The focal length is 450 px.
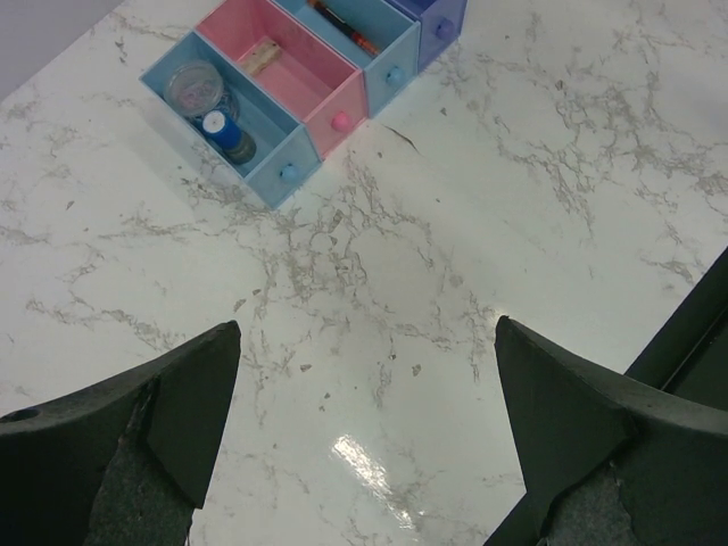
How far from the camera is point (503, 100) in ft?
1.560

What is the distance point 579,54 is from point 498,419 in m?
0.398

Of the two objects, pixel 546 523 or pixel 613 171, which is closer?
pixel 546 523

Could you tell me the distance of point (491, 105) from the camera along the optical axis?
47.5 centimetres

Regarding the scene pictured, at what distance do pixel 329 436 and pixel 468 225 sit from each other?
0.790 ft

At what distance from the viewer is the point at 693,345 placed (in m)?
0.403

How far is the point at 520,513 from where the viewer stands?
1.244 feet

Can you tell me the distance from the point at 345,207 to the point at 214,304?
0.163 metres

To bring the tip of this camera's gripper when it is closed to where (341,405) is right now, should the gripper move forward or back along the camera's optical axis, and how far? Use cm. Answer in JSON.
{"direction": "forward", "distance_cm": 26.1}

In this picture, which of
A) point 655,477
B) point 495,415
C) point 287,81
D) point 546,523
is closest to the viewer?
point 655,477

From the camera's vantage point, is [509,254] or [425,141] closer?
[509,254]

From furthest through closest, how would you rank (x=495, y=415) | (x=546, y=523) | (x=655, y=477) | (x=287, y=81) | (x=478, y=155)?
(x=287, y=81), (x=478, y=155), (x=495, y=415), (x=546, y=523), (x=655, y=477)

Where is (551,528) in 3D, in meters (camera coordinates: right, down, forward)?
(0.043, 0.060, 0.104)

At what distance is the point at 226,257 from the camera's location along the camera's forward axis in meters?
0.453

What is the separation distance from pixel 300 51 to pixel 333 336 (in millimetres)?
303

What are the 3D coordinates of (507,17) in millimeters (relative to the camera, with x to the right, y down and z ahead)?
(156, -292, 501)

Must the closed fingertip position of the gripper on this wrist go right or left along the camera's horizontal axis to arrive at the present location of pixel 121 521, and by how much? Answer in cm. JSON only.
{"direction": "left", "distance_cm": 4.3}

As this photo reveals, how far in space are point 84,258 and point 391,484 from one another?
385mm

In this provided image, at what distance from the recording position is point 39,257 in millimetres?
468

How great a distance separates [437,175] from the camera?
0.459m

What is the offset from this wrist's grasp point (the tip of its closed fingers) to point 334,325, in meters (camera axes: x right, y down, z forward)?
(-0.033, 0.030, 0.279)

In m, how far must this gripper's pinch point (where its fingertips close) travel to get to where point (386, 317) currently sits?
0.279

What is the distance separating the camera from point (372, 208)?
1.494ft

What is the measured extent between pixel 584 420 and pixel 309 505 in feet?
1.193

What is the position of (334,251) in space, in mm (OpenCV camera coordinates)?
(-36, -23, 447)

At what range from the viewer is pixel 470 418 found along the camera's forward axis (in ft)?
1.313
